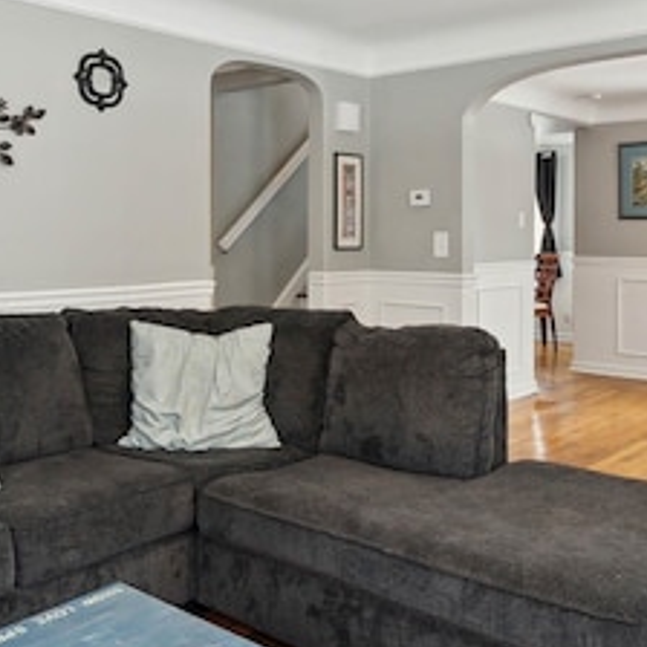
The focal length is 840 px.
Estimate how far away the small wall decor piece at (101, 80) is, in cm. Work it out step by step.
Endpoints: (101, 48), (101, 112)
Real span: about 28.1 cm
Span in the image = 112 - 48 = 64 px
Distance from the camera = focal length * real span / span in the image = 840 * 28.1 / 64 = 368.8 cm
